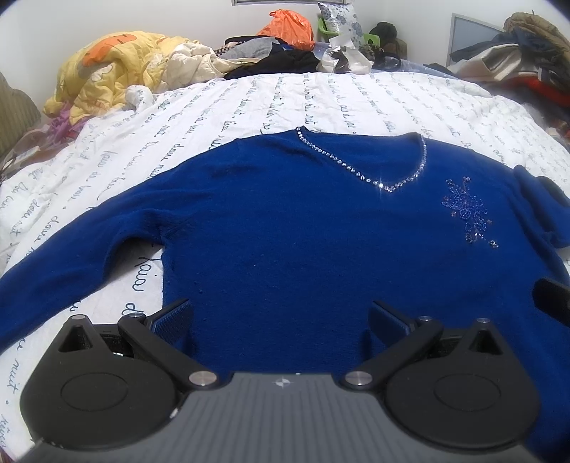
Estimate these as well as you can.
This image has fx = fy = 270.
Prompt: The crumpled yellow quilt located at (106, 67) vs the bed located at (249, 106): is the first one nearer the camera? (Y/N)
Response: N

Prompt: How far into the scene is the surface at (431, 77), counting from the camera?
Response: Approx. 0.623 m

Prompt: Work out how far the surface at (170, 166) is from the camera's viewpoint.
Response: Approx. 0.320 m

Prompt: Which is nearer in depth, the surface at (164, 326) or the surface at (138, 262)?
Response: The surface at (164, 326)

